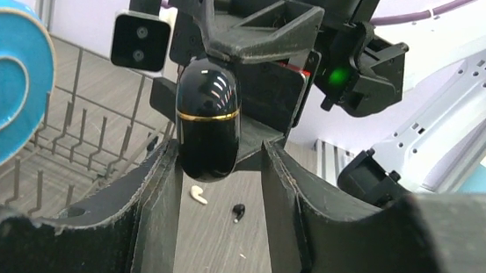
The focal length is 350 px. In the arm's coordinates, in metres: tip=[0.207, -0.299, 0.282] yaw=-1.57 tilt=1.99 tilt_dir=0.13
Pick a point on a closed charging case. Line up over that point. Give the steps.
Closed charging case: at (206, 112)
Going straight down, the gripper lands at: (222, 147)
Gap right in the image ≈ -0.013 m
Gap up in the image ≈ -0.024 m (as if seen from straight overhead; perspective puts the point's pixel above the landing spot)
Image right, in the arm's axes = (cos(yaw), sin(yaw)) = (cos(-1.57), sin(-1.57)) = (0.001, -1.000)
Image up, in the arm's axes = (-sin(yaw), cos(yaw)) = (1.000, 0.001)
Move = gap right × image right + gap up × image up = -0.013 × (0.001, -1.000) + (-0.024) × (1.000, 0.001) = (-0.024, 0.013) m
Goal = tip + move = (0.207, -0.299) + (-0.024, 0.013) = (0.183, -0.286) m
Distance to move = √((-0.024)² + 0.013²) = 0.027 m
Lined up already (within 0.02 m)? 0.027 ≥ 0.02, so no
